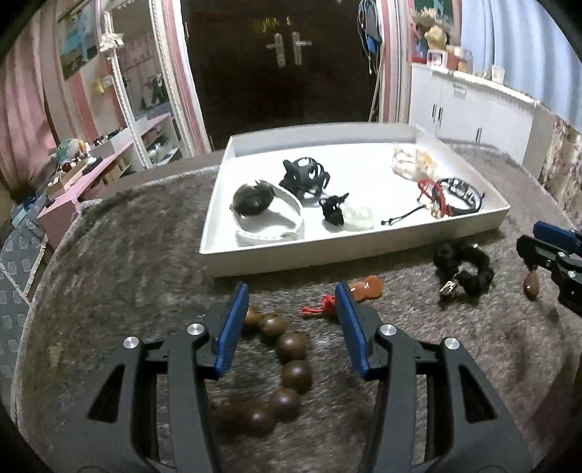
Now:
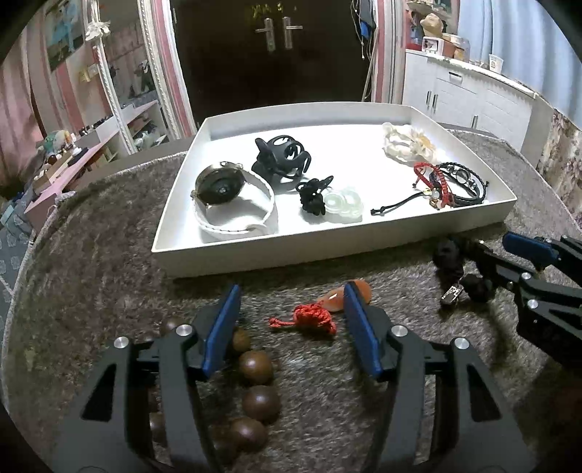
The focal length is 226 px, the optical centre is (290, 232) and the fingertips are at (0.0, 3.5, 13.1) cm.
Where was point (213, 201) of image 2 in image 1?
[247, 212]
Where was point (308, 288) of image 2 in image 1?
[332, 283]
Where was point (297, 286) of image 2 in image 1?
[322, 282]
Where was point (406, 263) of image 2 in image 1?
[410, 264]
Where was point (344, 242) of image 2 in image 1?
[360, 247]
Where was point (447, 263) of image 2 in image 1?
[445, 263]
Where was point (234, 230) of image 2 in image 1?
[271, 237]
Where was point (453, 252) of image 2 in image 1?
[450, 253]
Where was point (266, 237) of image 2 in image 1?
[295, 243]
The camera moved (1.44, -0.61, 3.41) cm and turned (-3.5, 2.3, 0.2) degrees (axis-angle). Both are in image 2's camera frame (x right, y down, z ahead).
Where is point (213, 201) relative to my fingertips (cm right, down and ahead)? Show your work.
Match in image 1: (247, 212)
Lens distortion: too large to triangulate
Depth ≈ 18.5 cm
Right of the camera ≈ -6.6 cm
Down from the camera ≈ -2.7 cm
From the fingertips = (right, down, depth) − fingertips = (-6.6, -2.7, 18.5) − (0.0, 3.5, 13.1) = (-6.6, -6.2, 5.4) cm
Between the fingers? no
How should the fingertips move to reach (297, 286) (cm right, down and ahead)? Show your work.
Match in image 1: (322, 282)
Lens distortion: small
With the camera's turn undone = (322, 282) rotated by (3.5, -2.3, -0.2) degrees = (313, 267)
Disparity in y = 267 − 286 = -19 px
Pixels from centre = 267 − 232 = 35 px
Depth = (focal length × move down − pixels from centre × move ahead) / disparity = (226 × (-0.61) − 35 × 3.41) / (-19) = (-137.86 − 119.35) / (-19) = -257.21 / (-19) = 13.5 cm
Right of the camera = (x − centre x) × depth / focal length = (297 − 290) × 13.5 / 226 = 0.4 cm
Down from the camera = (y − centre y) × depth / focal length = (286 − 232) × 13.5 / 226 = 3.2 cm
From the fingertips = (right, down, depth) − fingertips = (0.4, 3.2, 13.5) − (0.0, 3.5, 13.1) = (0.4, -0.3, 0.4) cm
Between the fingers? yes
